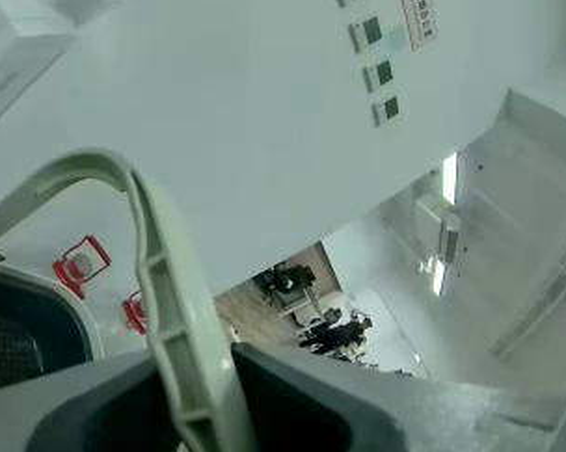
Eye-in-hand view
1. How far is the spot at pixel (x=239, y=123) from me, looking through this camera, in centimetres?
70.5 cm from the camera.
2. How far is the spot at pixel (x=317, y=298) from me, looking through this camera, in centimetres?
510.1 cm from the camera.
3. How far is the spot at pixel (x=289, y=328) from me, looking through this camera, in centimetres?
519.4 cm from the camera.
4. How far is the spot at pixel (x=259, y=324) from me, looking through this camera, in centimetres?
417.6 cm from the camera.
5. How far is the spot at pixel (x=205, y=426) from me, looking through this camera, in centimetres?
8.1 cm from the camera.
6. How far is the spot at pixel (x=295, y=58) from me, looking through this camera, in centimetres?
65.1 cm from the camera.
